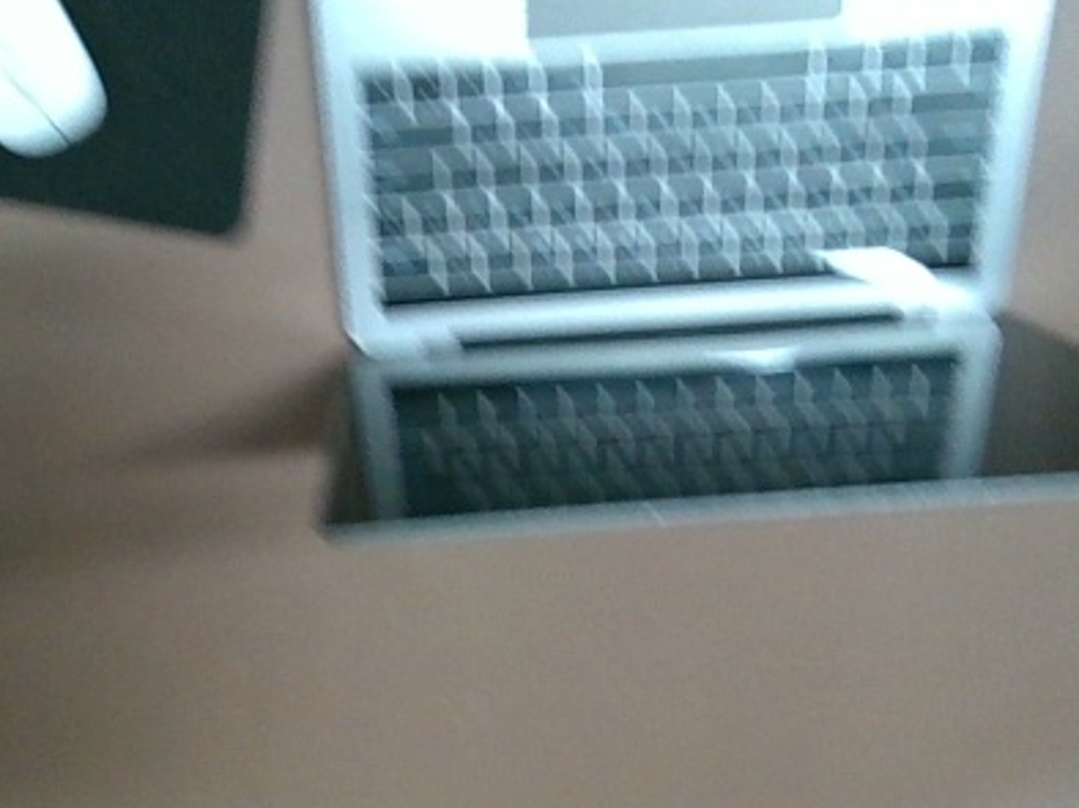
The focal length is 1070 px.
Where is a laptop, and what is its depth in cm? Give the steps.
Position in the image: (680, 124)
Endpoints: (329, 190), (1022, 190)
Span in the image = 1022 - 329 = 693 px
Physical span ≈ 30.6 cm
Distance from the camera = focal length * physical span / span in the image = 1070 * 30.6 / 693 = 47.2 cm
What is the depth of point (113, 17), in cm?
43.2
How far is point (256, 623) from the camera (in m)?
0.55
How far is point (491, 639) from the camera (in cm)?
56.0
